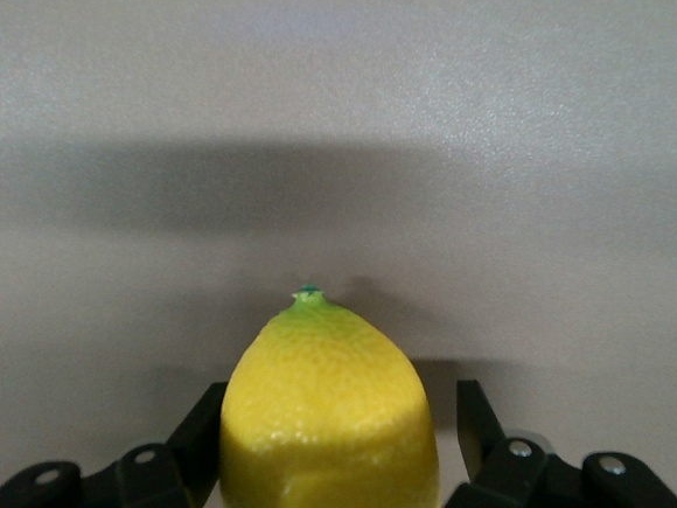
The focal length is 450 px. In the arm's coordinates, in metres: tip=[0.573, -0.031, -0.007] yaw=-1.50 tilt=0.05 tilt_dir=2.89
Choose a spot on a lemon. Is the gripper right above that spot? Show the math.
Lemon: at (326, 410)
Spot straight below the gripper: (346, 394)
Error right in the image ≈ -0.001 m
Error up in the image ≈ 0.024 m, after correcting for the viewing angle (in raw pixels, the point is below the landing spot)
Image right, in the arm's axes = (cos(yaw), sin(yaw)) = (cos(-1.50), sin(-1.50)) = (0.071, -0.997)
Image up, in the arm's axes = (-sin(yaw), cos(yaw)) = (0.997, 0.071)
Move = error right × image right + error up × image up = -0.001 × (0.071, -0.997) + 0.024 × (0.997, 0.071) = (0.024, 0.003) m
Target = tip + move = (0.573, -0.031) + (0.024, 0.003) = (0.597, -0.028) m
Distance to move = √(0.024² + 0.003²) = 0.024 m
Lined up (within 0.02 m)? 0.024 ≥ 0.02, so no
